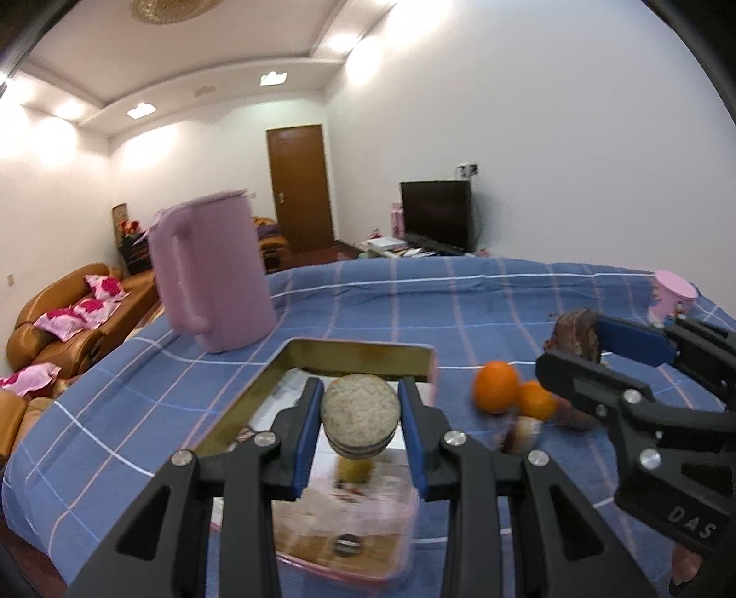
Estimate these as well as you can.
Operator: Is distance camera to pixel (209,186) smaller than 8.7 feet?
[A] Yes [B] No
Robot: B
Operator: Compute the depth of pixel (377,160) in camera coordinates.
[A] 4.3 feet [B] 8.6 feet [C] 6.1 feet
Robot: B
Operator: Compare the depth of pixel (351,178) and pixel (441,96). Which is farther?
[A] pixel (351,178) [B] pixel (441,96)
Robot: A
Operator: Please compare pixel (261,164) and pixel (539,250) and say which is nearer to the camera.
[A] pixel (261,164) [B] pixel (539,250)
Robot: B
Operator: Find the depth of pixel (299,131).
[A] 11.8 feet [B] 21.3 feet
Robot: A
